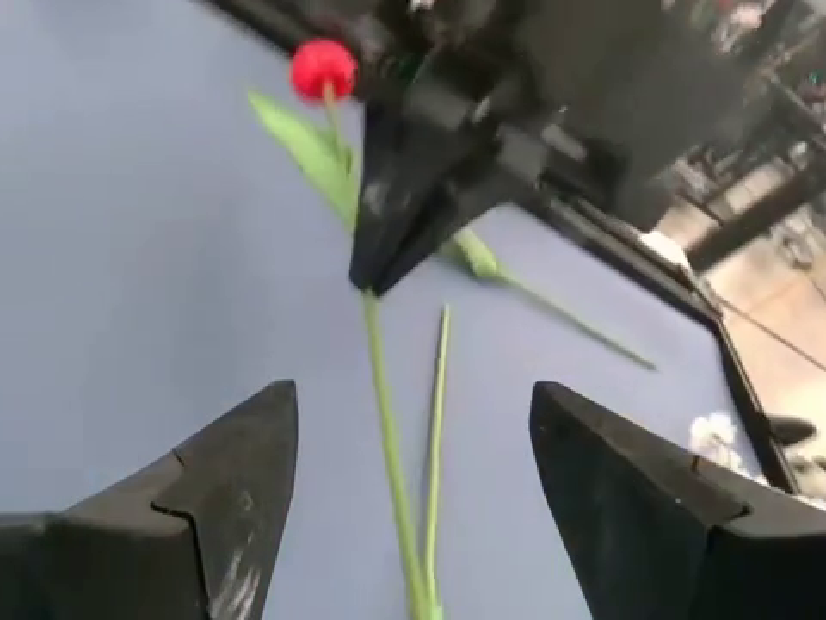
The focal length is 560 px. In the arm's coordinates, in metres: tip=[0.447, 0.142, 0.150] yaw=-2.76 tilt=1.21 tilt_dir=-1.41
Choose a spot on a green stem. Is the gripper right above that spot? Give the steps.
Green stem: at (389, 438)
Where the gripper would land: (189, 614)
Gap right in the image ≈ 0.086 m
Gap up in the image ≈ 0.099 m
Image right, in the arm's axes = (cos(yaw), sin(yaw)) = (cos(-2.76), sin(-2.76)) = (-0.928, -0.372)
Image up, in the arm's axes = (-sin(yaw), cos(yaw)) = (0.372, -0.928)
Move = gap right * image right + gap up * image up = 0.086 * (-0.928, -0.372) + 0.099 * (0.372, -0.928) = (-0.043, -0.124) m
New position = tip + move = (0.447, 0.142) + (-0.043, -0.124) = (0.404, 0.018) m
Distance to move = sqrt((-0.043)^2 + (-0.124)^2) = 0.131 m
Lined up (within 0.02 m)? 0.131 >= 0.02, so no
